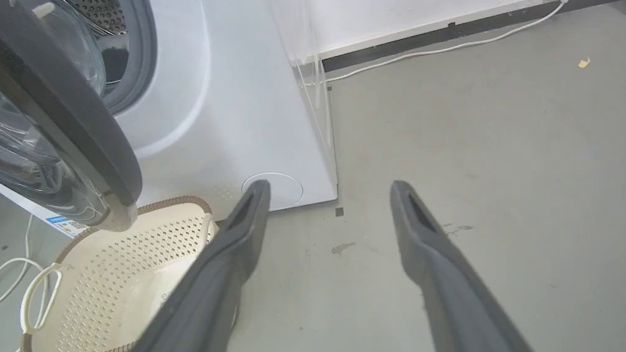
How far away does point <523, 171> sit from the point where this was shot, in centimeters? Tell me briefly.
55.6 centimeters.
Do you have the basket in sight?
yes
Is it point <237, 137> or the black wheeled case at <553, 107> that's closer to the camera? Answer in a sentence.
I don't see a black wheeled case.
